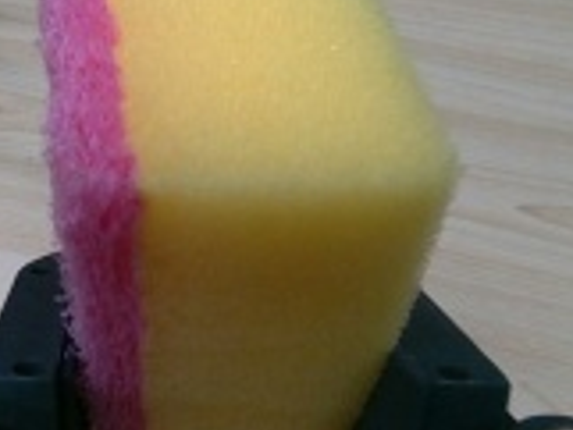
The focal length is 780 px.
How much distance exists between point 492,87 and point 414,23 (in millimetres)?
45

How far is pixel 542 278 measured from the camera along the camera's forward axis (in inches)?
8.80

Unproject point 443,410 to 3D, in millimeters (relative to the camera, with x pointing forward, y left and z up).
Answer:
(74, -14, -18)

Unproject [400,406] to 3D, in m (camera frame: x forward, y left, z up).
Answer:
(0.077, -0.011, -0.019)

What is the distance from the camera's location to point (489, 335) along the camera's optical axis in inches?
8.22

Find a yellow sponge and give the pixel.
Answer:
[265,186]

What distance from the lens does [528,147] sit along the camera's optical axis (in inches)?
10.33

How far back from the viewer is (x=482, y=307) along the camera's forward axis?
21.5 cm

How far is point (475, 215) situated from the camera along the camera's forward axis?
0.24 metres

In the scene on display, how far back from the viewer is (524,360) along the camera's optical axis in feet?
0.67

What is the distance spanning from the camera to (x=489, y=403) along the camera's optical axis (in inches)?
2.96

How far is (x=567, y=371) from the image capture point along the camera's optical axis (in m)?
0.20
